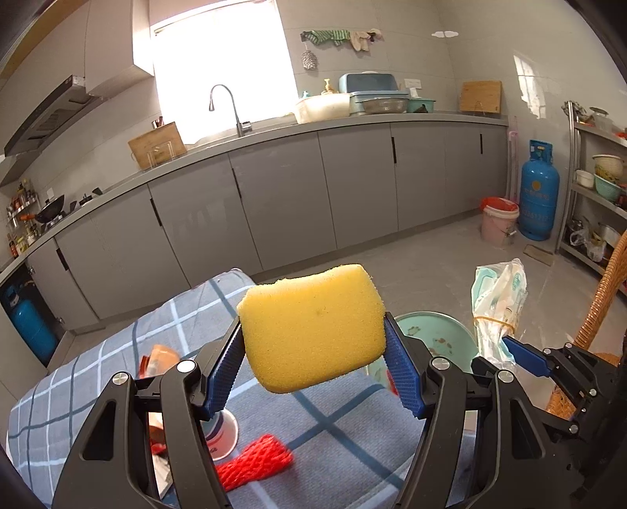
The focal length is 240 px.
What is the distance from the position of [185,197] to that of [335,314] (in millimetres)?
1124

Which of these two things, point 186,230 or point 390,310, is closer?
point 390,310

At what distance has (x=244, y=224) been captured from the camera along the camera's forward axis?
3.768 ft

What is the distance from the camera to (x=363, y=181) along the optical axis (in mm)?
1199

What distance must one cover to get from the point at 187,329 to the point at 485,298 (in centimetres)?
44.4

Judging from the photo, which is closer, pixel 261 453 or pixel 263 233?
pixel 261 453

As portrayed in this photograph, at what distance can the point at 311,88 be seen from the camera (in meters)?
1.37

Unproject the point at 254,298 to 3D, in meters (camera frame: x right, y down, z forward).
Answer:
(-0.025, 0.019, 0.106)

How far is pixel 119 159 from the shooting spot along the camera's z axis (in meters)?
1.21

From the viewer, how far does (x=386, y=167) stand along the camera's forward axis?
1192 millimetres

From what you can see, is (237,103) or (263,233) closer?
(263,233)

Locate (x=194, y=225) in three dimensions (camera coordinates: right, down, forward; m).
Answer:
(-0.565, -0.154, 1.078)

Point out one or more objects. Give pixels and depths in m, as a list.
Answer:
- checked tablecloth [345,431]: 0.201 m
- yellow sponge [312,327]: 0.103 m

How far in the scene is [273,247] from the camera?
124.4cm

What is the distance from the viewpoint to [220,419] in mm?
197

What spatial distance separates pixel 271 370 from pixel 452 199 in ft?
5.55

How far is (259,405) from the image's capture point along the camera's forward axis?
0.25 meters

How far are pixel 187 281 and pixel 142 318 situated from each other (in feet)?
2.75
